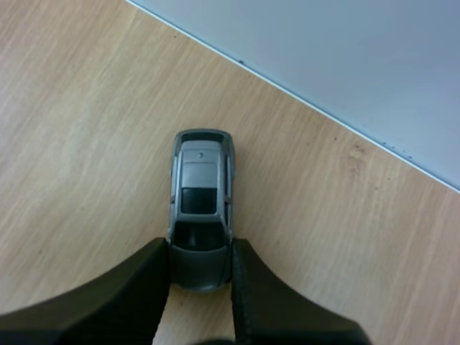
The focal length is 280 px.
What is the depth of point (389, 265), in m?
0.12
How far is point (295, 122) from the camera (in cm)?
12.8
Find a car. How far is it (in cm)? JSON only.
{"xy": [200, 231], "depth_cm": 10.4}
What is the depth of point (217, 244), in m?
0.10
